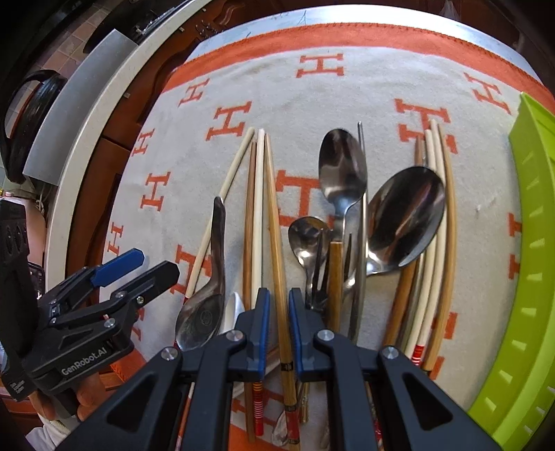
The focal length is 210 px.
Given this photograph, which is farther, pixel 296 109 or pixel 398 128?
pixel 296 109

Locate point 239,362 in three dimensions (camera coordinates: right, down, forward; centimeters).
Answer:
(-1.4, 4.4, 6.6)

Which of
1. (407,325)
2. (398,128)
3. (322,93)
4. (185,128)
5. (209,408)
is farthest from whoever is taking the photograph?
(185,128)

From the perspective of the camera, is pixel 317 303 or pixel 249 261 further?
pixel 249 261

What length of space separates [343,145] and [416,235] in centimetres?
6.1

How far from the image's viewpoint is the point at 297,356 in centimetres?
6.9

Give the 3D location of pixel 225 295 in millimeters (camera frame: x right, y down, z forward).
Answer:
(-38, 40, 145)

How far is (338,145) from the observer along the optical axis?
10.3cm

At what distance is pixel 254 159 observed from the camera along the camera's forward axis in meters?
0.157

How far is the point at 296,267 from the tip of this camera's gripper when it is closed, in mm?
22

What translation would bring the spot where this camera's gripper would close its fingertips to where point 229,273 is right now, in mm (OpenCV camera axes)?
(-37, -12, 22)

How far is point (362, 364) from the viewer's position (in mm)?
64

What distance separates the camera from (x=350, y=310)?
11.3 centimetres

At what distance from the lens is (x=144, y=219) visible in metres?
0.208

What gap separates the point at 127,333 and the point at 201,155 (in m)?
0.166

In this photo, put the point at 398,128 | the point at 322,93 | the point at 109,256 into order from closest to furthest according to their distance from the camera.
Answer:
the point at 398,128 < the point at 322,93 < the point at 109,256

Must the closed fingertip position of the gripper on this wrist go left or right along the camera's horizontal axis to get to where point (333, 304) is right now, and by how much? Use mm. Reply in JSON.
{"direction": "right", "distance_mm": 28}

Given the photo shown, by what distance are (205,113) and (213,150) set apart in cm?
6.5

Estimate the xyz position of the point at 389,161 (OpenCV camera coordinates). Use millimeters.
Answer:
(73, -51, 119)

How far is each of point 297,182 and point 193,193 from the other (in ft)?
0.322

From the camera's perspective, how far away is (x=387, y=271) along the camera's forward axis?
104 mm

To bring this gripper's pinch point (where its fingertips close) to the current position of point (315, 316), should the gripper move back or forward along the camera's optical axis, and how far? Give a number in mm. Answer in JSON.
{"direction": "back", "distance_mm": 35}

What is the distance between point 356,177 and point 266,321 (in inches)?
3.26

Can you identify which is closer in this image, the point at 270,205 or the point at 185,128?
the point at 270,205

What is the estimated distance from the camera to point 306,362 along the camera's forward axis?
0.066m

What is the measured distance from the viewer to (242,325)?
88 mm

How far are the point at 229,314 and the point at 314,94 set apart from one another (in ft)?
0.622
